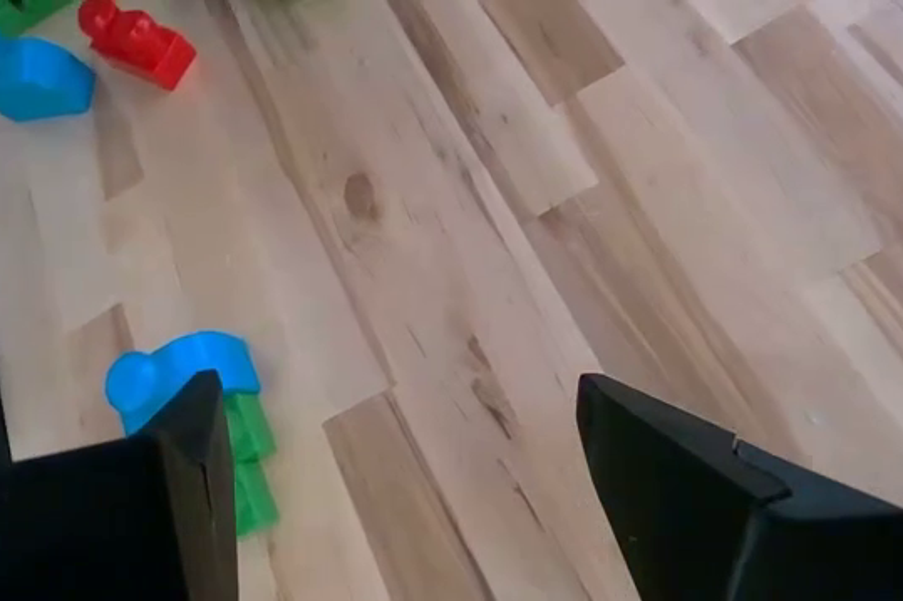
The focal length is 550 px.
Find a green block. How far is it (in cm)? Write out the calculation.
Location: (255, 508)
Opposite edges: (253, 463), (258, 530)
Span in the image = √((258 - 253)² + (530 - 463)²) = 67 px
Actual span ≈ 3.0 cm
Depth = focal length · actual span / span in the image = 550 · 3.0 / 67 = 24.6 cm
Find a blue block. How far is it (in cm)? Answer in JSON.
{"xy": [32, 81], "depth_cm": 33.6}
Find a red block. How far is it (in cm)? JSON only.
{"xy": [136, 42], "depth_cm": 32.3}
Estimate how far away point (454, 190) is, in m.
0.28
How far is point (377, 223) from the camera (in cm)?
28.9
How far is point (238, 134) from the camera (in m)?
0.33
